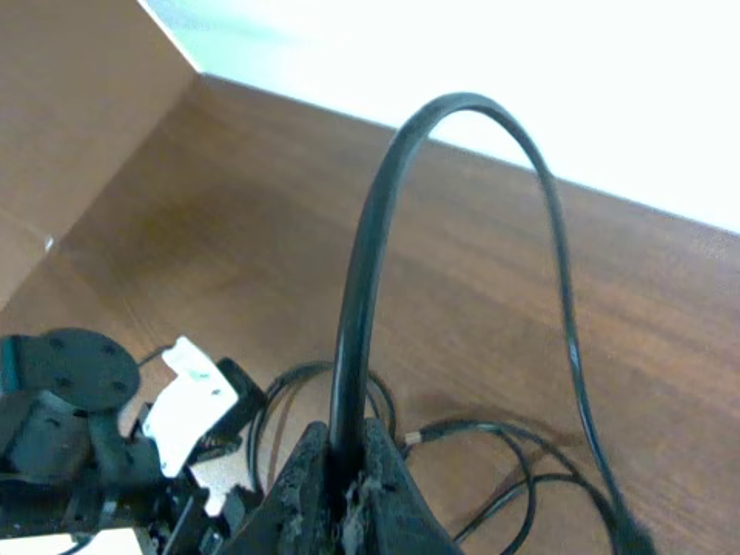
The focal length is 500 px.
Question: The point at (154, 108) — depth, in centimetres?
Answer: About 91.7 cm.

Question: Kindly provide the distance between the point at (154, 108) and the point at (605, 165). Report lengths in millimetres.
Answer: About 791 mm.

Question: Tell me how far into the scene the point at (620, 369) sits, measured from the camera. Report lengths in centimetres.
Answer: About 43.1 cm.

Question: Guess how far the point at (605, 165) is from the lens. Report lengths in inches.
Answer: About 19.2 in.

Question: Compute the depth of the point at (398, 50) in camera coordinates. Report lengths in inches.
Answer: About 20.9 in.

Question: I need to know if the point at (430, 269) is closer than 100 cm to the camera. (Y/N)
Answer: Y.

